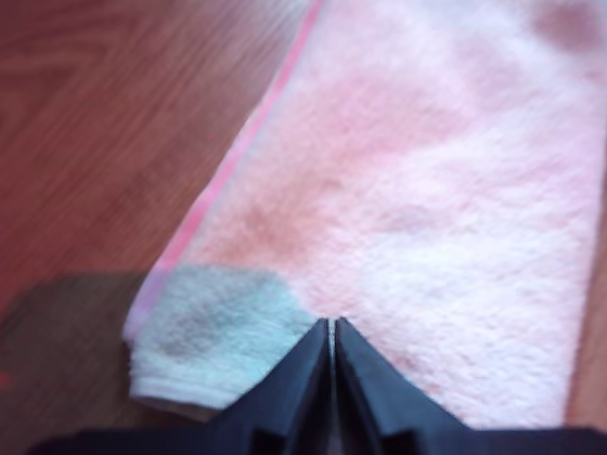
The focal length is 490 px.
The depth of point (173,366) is 124 millimetres.
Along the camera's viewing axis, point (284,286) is 138 millimetres out.
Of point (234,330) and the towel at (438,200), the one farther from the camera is the towel at (438,200).
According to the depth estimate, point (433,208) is 153 millimetres from the camera.
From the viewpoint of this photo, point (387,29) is 184 millimetres away.
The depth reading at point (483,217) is 151 millimetres.
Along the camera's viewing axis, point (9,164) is 165 millimetres out.
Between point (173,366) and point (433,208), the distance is 88 millimetres.
